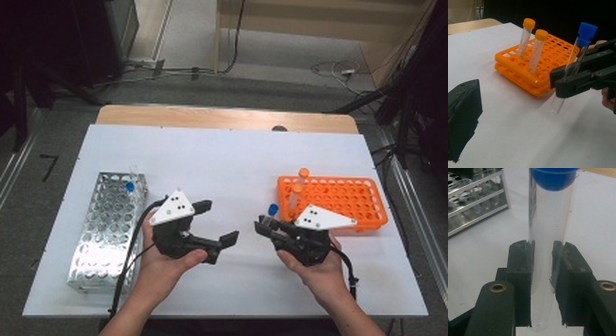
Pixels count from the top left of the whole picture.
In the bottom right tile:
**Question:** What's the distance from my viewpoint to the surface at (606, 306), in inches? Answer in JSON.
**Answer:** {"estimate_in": 2.5}

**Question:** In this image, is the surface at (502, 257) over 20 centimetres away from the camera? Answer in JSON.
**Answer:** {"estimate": true}

